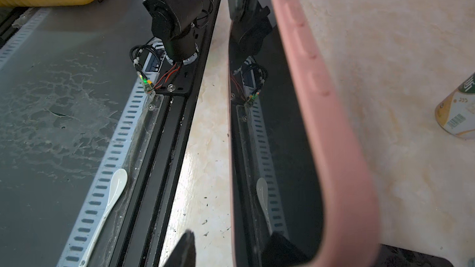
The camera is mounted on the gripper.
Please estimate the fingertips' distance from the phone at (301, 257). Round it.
Estimated at 2 inches.
